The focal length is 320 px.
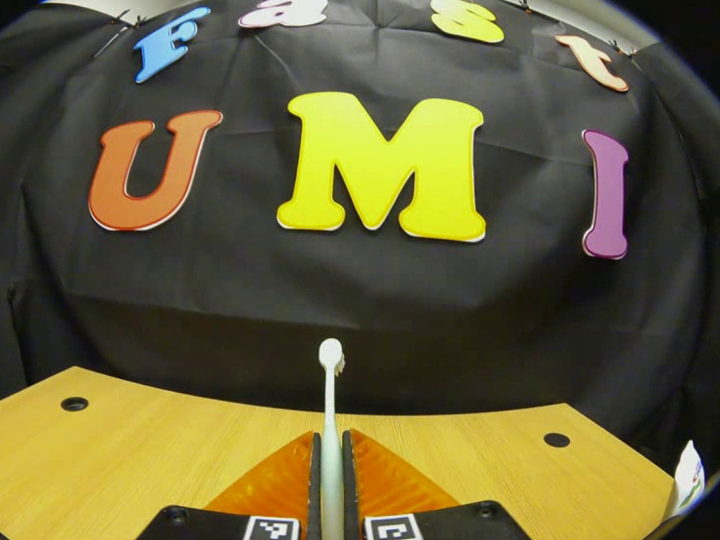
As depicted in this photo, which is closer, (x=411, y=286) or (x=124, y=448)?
(x=124, y=448)

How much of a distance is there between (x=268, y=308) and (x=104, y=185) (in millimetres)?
433

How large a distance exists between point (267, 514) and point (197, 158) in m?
0.56

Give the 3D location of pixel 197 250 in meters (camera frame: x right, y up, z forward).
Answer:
(-0.254, 0.040, 0.443)

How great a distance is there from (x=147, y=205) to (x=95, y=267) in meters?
0.17

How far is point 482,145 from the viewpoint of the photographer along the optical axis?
47.0 cm

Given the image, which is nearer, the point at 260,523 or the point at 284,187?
the point at 260,523

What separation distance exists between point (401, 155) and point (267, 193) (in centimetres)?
22.3

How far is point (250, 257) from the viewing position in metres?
0.45

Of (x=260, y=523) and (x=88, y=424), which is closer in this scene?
(x=260, y=523)

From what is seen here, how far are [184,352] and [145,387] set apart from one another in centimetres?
12.0

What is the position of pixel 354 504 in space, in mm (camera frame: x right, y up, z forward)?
(0, -79, 68)

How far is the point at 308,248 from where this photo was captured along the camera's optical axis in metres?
0.46

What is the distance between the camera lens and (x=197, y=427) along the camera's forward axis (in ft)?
1.11

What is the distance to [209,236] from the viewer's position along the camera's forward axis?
44.8cm

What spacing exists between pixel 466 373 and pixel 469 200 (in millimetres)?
322

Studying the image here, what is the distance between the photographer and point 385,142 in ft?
1.54

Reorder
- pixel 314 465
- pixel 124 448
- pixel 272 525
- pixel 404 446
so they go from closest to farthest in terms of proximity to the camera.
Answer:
pixel 272 525 < pixel 314 465 < pixel 124 448 < pixel 404 446

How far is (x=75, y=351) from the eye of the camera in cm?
43.1

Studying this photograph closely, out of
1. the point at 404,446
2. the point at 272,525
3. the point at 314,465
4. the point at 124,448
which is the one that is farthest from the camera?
the point at 404,446

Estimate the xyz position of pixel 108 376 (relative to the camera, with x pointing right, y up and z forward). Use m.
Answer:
(-0.479, -0.218, 0.418)

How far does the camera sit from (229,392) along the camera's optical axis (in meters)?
0.46

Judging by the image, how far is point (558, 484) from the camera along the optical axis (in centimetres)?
24.6
